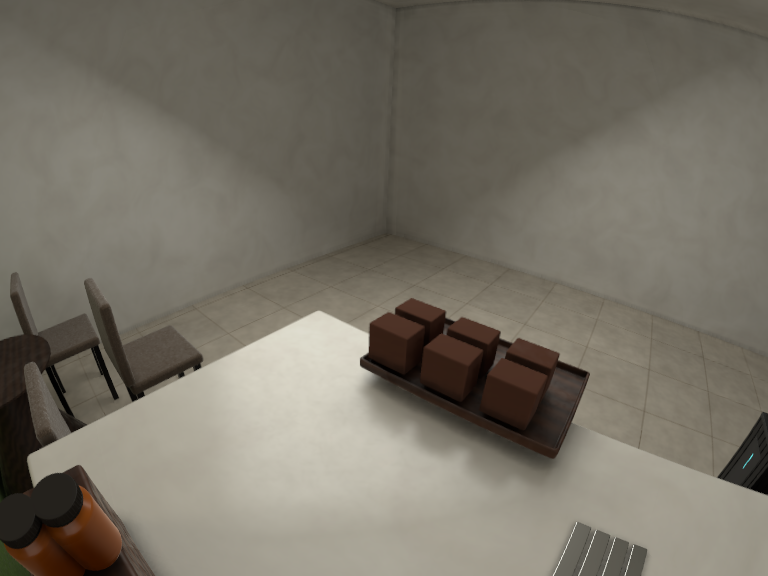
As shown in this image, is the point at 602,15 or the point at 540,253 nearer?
the point at 602,15

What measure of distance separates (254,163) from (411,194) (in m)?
2.260

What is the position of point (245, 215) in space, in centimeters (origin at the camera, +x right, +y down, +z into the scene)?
(-134.7, -70.5, 350.0)

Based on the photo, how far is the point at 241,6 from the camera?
2606 mm

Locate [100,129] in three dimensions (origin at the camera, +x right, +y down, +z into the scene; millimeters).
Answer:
(-2115, -1183, 2122)

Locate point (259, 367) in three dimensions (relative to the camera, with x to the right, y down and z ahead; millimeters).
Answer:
(-385, 246, 1120)

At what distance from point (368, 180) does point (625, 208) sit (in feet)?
10.231

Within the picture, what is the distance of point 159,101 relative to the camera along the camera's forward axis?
242.6cm

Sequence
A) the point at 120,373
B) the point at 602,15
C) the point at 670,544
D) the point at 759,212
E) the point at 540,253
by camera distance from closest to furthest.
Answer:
the point at 670,544, the point at 120,373, the point at 759,212, the point at 602,15, the point at 540,253

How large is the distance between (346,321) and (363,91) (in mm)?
2844

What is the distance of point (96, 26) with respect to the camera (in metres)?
1.748

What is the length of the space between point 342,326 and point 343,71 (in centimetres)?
360.1

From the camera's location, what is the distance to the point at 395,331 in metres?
1.013

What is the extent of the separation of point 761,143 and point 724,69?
788 mm

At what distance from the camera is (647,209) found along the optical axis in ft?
10.470

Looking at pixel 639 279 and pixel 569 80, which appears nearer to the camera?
pixel 569 80

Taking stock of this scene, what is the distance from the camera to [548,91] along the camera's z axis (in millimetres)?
3423

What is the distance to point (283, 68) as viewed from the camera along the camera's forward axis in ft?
10.610

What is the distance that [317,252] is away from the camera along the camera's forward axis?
4467mm

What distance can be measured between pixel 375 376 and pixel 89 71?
114.33 inches

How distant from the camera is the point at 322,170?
13.512 ft

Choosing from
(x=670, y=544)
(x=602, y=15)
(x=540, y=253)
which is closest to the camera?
(x=670, y=544)

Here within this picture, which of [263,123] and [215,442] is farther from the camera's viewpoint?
[263,123]
